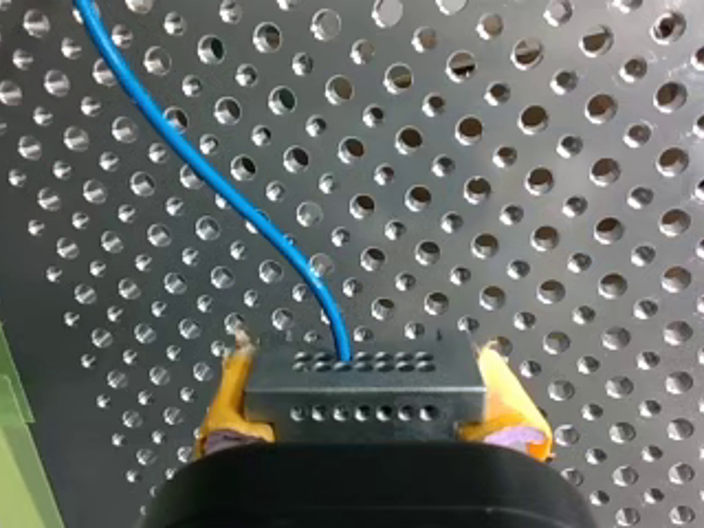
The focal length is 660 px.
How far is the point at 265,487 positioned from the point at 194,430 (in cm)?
22.0

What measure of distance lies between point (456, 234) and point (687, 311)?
0.083m

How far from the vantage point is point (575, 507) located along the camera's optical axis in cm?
8.0

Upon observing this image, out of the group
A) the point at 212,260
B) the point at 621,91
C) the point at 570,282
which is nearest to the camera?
the point at 621,91

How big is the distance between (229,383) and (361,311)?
0.429 ft

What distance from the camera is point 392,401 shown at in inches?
4.28

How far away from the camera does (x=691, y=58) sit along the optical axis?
7.82 inches

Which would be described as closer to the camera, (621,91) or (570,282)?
(621,91)

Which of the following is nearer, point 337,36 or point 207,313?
point 337,36

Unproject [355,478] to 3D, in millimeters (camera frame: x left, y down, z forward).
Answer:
(0, 26, 78)

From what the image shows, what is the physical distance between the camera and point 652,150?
0.210 metres

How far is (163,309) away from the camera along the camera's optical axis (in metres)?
0.269

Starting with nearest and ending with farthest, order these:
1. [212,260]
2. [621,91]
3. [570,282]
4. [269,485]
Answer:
1. [269,485]
2. [621,91]
3. [570,282]
4. [212,260]

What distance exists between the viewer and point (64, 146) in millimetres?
246

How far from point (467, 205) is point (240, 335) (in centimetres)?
10.2

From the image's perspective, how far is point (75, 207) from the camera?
0.837ft

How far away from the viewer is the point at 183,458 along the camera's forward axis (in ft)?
0.967

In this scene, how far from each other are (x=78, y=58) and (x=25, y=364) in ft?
0.447

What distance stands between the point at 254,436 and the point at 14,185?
7.67 inches

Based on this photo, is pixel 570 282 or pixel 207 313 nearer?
pixel 570 282

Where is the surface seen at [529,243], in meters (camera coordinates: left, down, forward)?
(-0.061, -0.007, 0.228)

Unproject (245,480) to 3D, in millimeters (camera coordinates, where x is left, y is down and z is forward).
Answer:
(13, 26, 78)

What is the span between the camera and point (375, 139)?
0.224m
